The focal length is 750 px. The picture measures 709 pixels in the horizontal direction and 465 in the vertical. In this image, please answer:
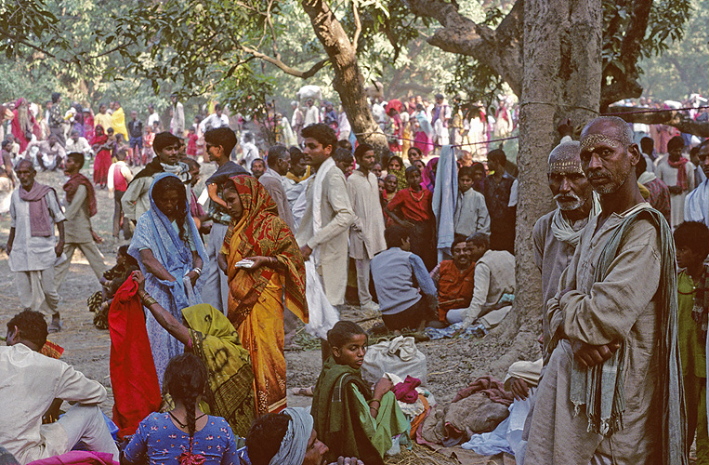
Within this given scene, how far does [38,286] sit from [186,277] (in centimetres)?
393

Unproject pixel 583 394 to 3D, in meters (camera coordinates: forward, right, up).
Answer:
(2.55, 0.78, -0.55)

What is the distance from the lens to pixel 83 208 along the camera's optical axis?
29.1ft

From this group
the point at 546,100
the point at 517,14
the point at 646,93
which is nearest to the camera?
the point at 546,100

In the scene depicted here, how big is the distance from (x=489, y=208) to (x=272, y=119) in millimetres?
9089

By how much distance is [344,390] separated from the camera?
4.29 m

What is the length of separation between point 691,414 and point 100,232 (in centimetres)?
1407

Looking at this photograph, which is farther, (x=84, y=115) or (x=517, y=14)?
(x=84, y=115)

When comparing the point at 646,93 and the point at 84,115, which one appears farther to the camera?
the point at 646,93

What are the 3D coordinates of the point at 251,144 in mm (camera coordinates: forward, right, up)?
(22031, -3027, 2577)

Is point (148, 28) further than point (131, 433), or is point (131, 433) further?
point (148, 28)

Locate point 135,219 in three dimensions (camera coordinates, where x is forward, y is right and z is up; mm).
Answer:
(6750, -1972, 121)

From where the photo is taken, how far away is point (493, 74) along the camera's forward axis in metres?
11.5

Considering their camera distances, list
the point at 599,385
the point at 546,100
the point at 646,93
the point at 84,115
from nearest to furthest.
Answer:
the point at 599,385
the point at 546,100
the point at 84,115
the point at 646,93

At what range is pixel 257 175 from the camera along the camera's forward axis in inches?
409

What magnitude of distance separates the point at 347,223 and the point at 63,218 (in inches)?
146

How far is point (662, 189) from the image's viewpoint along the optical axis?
25.3 ft

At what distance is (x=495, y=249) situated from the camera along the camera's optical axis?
372 inches

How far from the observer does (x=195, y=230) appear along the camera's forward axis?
5.22 m

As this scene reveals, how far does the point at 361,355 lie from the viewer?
14.8 feet

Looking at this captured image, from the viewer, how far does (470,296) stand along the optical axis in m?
7.85

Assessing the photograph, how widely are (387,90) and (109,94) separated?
13680mm

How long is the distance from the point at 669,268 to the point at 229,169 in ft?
13.5
